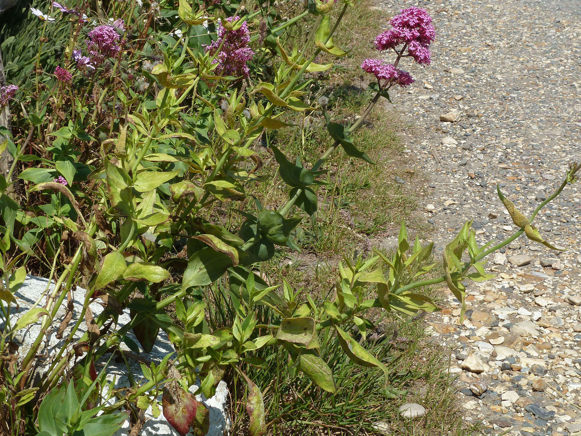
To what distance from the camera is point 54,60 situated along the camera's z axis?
3.17m

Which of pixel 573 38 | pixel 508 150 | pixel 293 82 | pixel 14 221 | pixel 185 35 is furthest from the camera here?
pixel 573 38

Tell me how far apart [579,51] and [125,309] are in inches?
215

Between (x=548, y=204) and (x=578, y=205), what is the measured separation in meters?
0.21

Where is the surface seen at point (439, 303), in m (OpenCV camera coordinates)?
(0.82, 0.47, 3.22)

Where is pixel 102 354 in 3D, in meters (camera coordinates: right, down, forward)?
(-0.59, 0.43, 1.87)

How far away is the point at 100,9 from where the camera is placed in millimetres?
3416

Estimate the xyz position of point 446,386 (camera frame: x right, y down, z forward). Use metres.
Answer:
(0.70, 0.76, 2.65)

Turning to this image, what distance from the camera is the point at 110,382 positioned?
184 centimetres

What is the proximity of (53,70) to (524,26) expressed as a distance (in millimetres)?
5231

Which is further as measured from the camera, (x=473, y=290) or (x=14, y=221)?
(x=473, y=290)

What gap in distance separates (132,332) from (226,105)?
169 cm

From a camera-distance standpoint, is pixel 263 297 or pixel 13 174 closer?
pixel 263 297

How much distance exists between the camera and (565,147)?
4.63 metres

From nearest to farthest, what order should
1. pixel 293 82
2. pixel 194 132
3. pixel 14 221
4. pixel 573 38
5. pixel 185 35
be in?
1. pixel 293 82
2. pixel 14 221
3. pixel 194 132
4. pixel 185 35
5. pixel 573 38

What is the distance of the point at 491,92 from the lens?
17.7 ft

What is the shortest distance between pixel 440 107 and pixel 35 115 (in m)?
3.81

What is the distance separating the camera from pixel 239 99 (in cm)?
203

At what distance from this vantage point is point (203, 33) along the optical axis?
302 centimetres

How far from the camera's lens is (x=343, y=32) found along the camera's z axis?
5.68 m

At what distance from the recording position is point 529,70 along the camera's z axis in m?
5.73

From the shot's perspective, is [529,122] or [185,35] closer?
[185,35]

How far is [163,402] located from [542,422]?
182 centimetres
